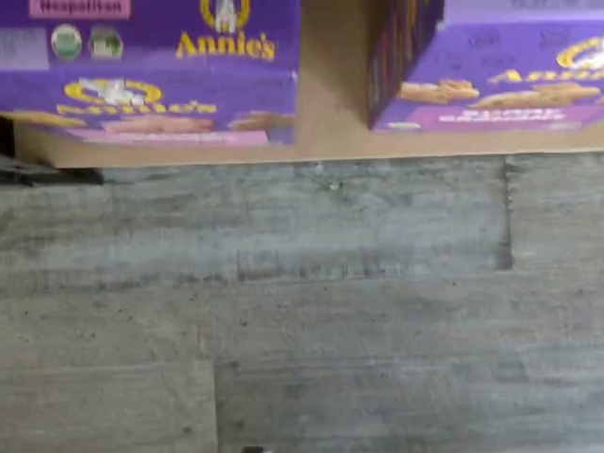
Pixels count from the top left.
| the point at (438, 43) observed depth | 20.5 centimetres |
| measured depth of the point at (407, 256) | 45.3 centimetres |
| the point at (52, 63) vs the point at (158, 398) closest | the point at (52, 63) |
